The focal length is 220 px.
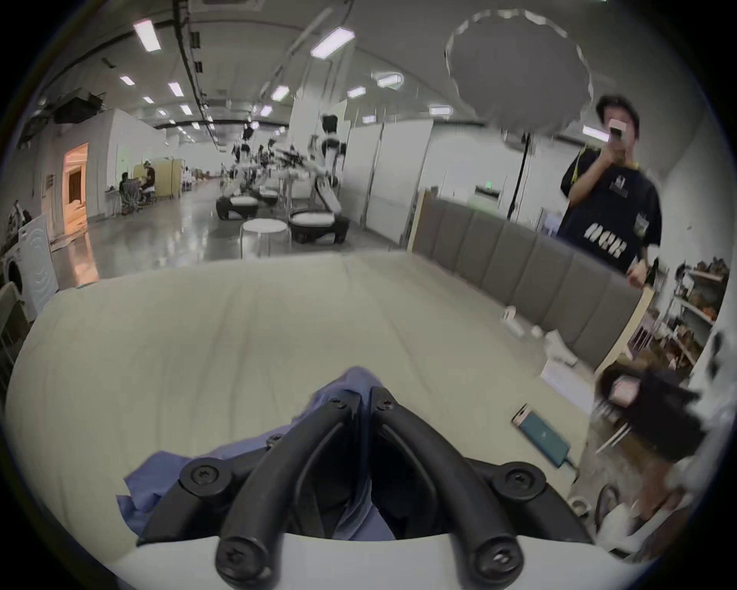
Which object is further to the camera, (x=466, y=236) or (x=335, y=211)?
(x=335, y=211)

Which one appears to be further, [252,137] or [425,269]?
[252,137]

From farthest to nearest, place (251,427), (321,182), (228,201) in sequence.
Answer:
(228,201)
(321,182)
(251,427)

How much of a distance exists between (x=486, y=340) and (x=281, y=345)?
1.803 feet

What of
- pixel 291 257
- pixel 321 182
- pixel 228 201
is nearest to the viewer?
pixel 291 257

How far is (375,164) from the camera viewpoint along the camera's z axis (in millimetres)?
2994

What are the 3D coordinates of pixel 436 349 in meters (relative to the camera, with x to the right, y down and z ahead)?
(0.165, 0.132, 0.509)

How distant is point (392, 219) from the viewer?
9.611 feet

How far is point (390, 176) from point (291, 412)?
3159 millimetres

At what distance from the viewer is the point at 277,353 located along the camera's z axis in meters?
0.41

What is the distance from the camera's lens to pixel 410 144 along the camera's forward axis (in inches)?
92.94

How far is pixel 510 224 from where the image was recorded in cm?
73.0

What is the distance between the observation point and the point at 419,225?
1.16 metres

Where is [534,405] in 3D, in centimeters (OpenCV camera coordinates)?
(37.9, 25.1, 36.4)

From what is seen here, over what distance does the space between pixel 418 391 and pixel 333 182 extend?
251.3 cm

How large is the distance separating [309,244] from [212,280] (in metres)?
1.91

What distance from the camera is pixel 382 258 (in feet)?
3.44

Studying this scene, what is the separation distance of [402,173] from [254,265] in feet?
8.38

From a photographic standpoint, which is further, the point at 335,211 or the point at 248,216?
the point at 248,216

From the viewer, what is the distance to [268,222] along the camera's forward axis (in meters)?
1.36

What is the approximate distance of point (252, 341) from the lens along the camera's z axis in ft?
1.37

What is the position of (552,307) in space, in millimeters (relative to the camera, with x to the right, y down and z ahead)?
(685, 41, 628)

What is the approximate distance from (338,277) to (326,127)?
2.18 m
